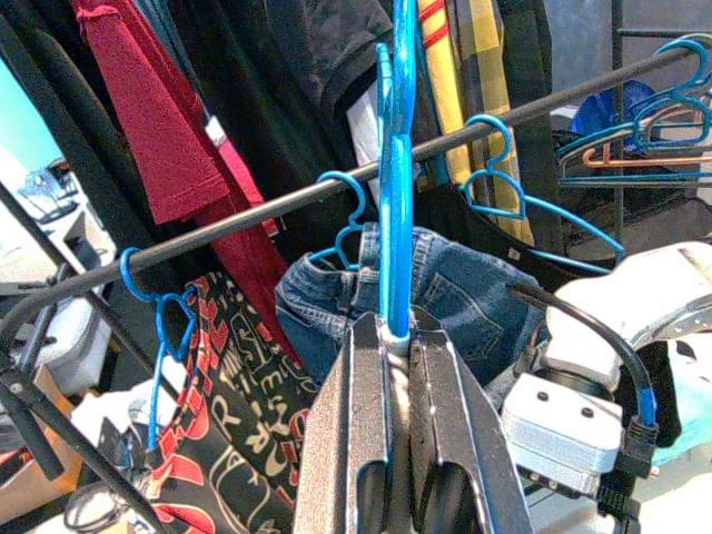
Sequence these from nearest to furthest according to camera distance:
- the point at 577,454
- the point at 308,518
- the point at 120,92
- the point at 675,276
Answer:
the point at 308,518 → the point at 577,454 → the point at 675,276 → the point at 120,92

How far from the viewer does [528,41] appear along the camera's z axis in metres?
0.55

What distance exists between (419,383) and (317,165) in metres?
0.51

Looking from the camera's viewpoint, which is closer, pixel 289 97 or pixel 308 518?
pixel 308 518

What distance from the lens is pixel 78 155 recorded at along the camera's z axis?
0.44 meters

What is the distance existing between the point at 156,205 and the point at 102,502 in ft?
2.81

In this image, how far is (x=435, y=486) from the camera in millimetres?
66

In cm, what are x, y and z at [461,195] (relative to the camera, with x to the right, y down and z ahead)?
(12.7, -8.7, 56.6)

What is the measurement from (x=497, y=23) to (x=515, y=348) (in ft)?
1.21

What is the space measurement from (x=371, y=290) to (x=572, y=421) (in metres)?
0.27

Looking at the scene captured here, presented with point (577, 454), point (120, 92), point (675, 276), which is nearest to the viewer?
point (577, 454)

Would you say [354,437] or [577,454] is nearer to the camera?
[354,437]

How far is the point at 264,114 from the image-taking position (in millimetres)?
535

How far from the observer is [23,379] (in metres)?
0.40

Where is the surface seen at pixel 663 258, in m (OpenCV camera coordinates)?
(0.193, -0.004, 0.285)

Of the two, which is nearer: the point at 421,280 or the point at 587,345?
the point at 587,345

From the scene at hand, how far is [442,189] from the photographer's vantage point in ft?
1.88

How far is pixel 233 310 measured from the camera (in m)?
0.58

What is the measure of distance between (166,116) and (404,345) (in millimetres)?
453

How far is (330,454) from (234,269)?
53.7 centimetres

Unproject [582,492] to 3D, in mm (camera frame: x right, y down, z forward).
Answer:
(101, 103, 203)

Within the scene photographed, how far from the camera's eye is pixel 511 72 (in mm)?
568

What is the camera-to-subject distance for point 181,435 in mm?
407
